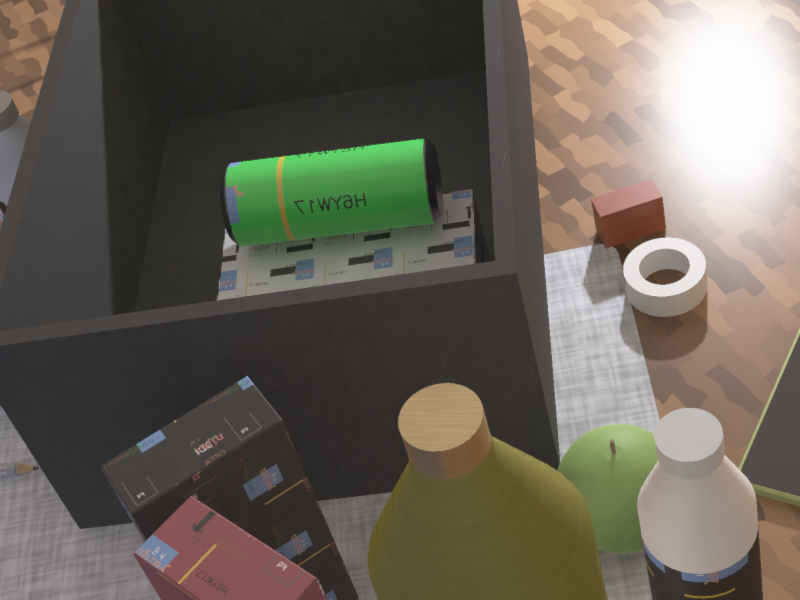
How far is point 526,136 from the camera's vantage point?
0.984 m

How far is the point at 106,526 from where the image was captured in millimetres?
913

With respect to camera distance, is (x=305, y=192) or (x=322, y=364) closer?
(x=322, y=364)

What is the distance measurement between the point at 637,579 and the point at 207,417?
256mm

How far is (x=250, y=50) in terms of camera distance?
1.129 meters

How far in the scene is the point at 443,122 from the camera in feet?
3.630

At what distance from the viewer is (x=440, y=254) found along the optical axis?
91.5cm

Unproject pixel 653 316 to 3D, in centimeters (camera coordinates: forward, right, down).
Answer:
(93.6, 16.1, 1.0)

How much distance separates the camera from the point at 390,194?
0.899 meters

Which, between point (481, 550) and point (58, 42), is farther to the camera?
point (58, 42)

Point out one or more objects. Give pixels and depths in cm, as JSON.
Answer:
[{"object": "bottle", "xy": [698, 515], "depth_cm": 66.3}, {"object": "box", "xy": [233, 480], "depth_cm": 72.6}]

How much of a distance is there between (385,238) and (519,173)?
109 mm

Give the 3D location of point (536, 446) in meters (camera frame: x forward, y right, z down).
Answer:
(0.850, 0.079, 0.084)

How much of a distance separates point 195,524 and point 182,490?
39mm

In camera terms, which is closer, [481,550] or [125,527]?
[481,550]

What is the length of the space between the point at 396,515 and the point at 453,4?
631mm

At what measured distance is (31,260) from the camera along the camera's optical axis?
87.2cm

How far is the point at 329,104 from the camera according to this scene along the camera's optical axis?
1151 millimetres
